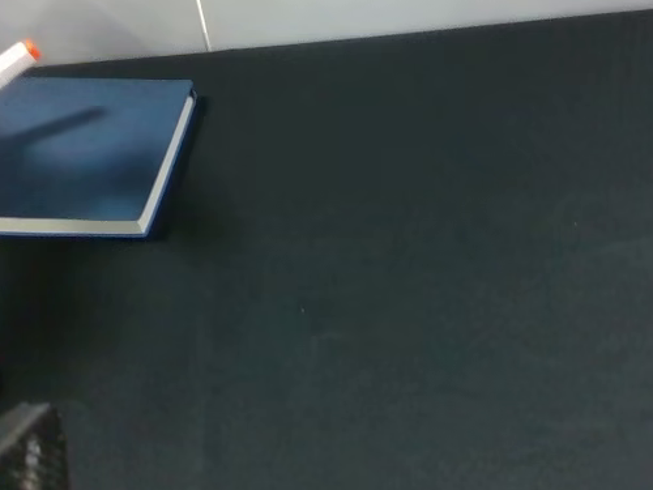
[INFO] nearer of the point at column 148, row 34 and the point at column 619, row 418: point at column 619, row 418
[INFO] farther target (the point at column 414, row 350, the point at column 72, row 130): point at column 72, row 130
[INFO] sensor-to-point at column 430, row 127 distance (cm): 55.7
